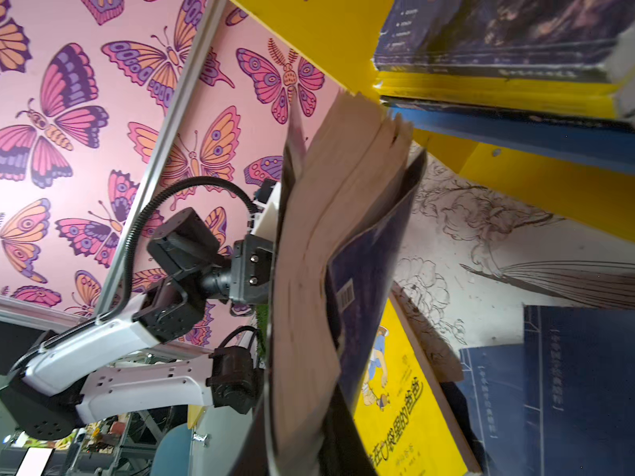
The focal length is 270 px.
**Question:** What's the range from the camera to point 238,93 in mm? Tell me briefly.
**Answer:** The depth of point 238,93 is 585 mm.

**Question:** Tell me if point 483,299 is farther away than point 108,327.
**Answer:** nope

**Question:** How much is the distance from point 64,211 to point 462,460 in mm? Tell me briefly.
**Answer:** Point 64,211 and point 462,460 are 804 mm apart.

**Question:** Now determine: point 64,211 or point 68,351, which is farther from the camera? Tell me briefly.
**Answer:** Of point 64,211 and point 68,351, the more remote from the camera is point 64,211.

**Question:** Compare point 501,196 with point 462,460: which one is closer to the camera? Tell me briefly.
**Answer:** In the comparison between point 501,196 and point 462,460, the closer to the camera is point 462,460.

